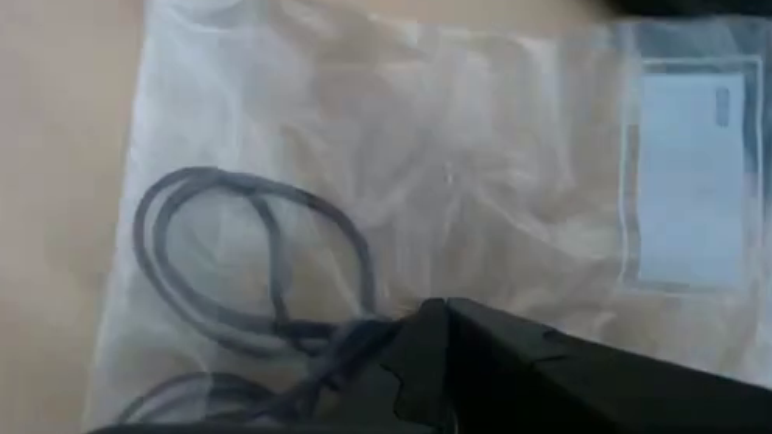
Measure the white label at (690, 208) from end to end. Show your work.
Physical span ≈ 5.1 cm
Endpoints: (690, 73), (690, 285)
Span in the image = 285 - 73 = 212 px
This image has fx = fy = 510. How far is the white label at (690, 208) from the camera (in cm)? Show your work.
Depth = focal length * physical span / span in the image = 510 * 5.1 / 212 = 12.3 cm
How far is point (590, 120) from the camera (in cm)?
11.8
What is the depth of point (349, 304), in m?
0.11
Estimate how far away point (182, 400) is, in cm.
10.1
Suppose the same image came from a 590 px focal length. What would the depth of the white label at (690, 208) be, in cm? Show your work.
Depth = focal length * physical span / span in the image = 590 * 5.1 / 212 = 14.2 cm
